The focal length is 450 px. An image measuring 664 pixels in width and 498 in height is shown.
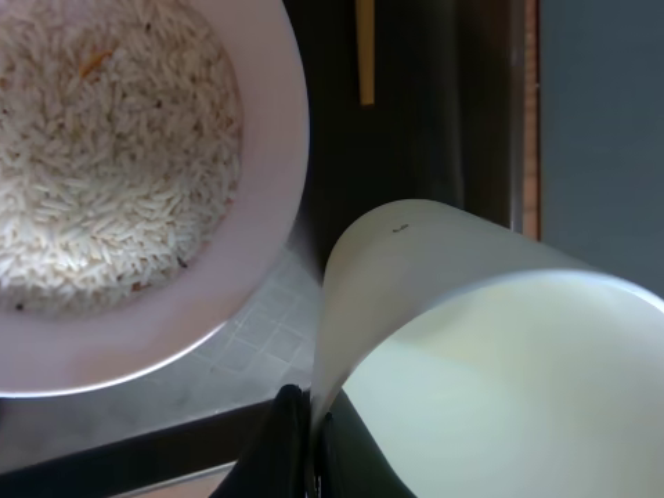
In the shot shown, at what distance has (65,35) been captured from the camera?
113mm

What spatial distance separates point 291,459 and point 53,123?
0.103 m

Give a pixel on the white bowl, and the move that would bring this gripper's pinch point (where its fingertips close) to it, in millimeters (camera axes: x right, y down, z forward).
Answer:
[68, 165], offset (-63, -56, 19)

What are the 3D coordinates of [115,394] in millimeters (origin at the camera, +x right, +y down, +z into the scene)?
(-79, 53, 158)

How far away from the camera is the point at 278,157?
0.108 meters

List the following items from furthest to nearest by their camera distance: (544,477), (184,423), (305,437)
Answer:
(184,423), (544,477), (305,437)

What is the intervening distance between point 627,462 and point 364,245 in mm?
77

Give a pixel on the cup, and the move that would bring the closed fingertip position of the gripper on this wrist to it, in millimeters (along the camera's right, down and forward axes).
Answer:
[511,374], offset (58, 2, 37)

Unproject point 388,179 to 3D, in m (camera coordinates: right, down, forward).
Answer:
(0.019, -0.024, 0.154)

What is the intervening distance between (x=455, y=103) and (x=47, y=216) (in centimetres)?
12.8

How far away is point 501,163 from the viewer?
0.512ft

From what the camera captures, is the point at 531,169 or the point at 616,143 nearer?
the point at 616,143

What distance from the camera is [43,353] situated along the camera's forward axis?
0.109 m

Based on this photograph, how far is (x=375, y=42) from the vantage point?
0.451ft

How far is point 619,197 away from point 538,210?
3.7 cm

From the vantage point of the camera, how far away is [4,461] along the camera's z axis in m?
0.156

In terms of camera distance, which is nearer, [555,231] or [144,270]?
[144,270]

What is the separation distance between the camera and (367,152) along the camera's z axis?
149 mm

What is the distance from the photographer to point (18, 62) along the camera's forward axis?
0.109 m
